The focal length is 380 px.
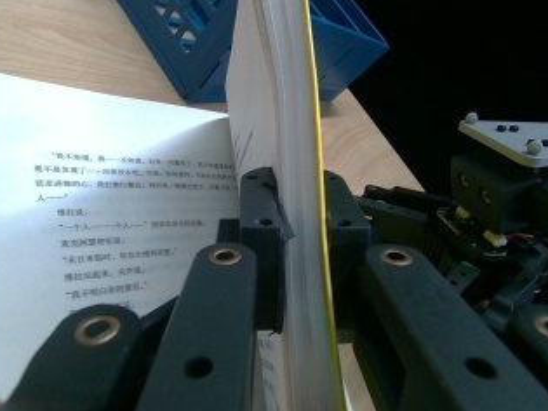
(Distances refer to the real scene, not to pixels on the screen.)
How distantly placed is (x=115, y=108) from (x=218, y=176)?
69mm

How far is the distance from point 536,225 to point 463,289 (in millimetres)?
45

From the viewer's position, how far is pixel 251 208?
0.092 metres

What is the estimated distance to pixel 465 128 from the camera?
0.661ft

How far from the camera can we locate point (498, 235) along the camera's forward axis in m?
0.192

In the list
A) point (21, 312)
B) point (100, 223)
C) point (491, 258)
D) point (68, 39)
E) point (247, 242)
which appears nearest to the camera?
point (247, 242)

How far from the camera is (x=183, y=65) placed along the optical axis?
26.1 cm

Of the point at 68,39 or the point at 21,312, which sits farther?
the point at 68,39

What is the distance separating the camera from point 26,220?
0.150 m

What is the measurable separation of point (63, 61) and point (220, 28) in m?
0.095

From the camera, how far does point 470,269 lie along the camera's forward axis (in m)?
0.192

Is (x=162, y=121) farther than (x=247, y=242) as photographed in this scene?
Yes

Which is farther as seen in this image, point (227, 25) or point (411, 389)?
point (227, 25)

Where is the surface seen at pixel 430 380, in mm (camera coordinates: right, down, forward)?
(21, 23, 50)

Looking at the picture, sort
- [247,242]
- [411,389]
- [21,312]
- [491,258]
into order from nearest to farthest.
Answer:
[411,389]
[247,242]
[21,312]
[491,258]

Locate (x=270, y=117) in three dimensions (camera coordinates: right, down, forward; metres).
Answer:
(-0.001, -0.025, 0.106)

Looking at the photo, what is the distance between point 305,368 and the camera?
81 millimetres

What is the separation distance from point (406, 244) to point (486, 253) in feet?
0.171

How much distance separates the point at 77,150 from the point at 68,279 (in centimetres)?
6.6

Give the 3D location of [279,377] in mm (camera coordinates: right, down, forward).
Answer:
(1, 42, 92)

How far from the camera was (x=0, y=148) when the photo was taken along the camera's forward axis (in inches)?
6.18

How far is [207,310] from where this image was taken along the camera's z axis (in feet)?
0.198

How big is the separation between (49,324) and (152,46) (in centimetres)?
21.0
